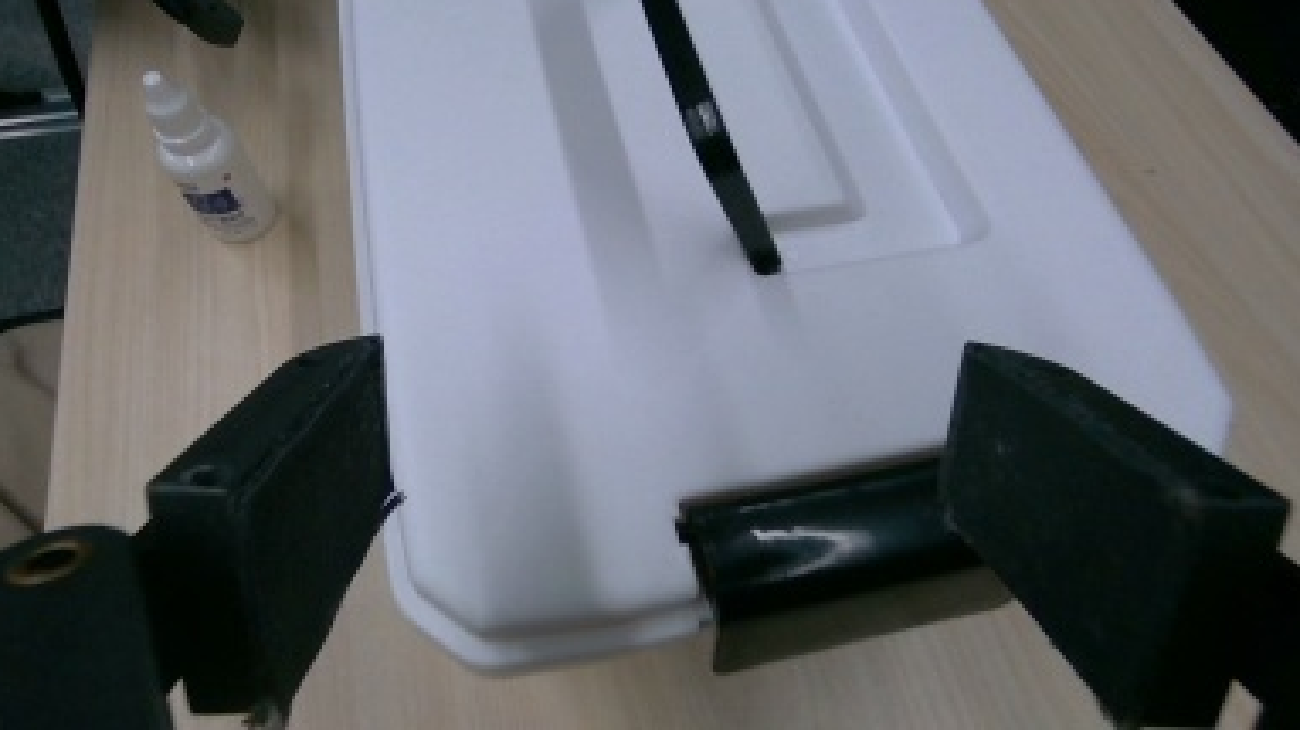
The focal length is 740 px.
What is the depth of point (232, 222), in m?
0.315
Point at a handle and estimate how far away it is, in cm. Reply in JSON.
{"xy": [697, 103], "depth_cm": 13.4}
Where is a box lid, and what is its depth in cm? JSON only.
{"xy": [588, 256], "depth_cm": 15.9}
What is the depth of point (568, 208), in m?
0.165
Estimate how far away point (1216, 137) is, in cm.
38.4
